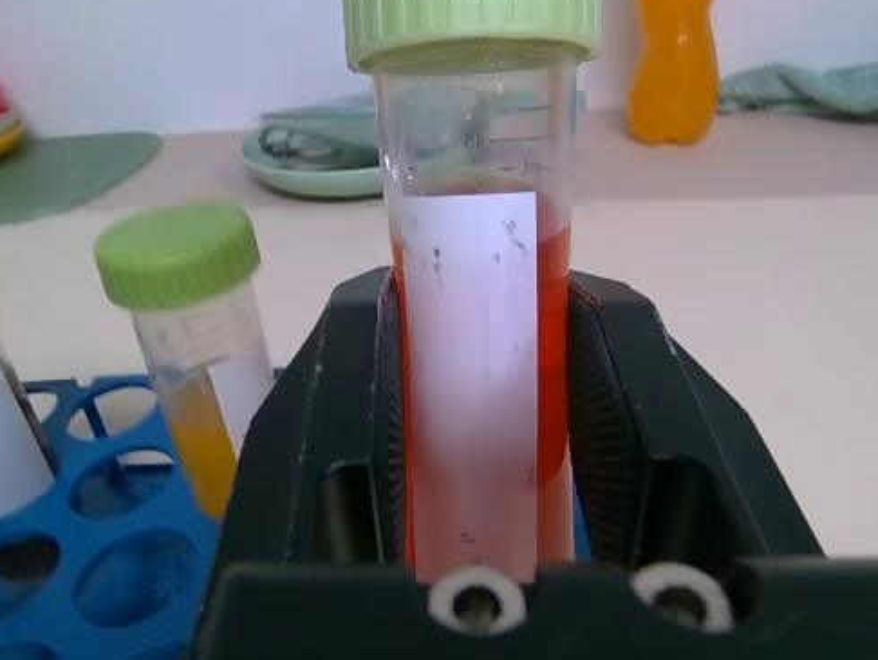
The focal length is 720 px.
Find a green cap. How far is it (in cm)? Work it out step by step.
Position in the image: (167, 257)
Edges: (101, 274), (253, 236)
Size in pixels = sqrt((253 - 101)**2 + (274 - 236)**2) = 157 px
Actual size ~ 3.4 cm
Depth = focal length * actual size / size in pixels = 720 * 3.4 / 157 = 15.6 cm
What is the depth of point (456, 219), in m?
0.09
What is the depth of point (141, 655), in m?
0.14
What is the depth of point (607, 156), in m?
0.49
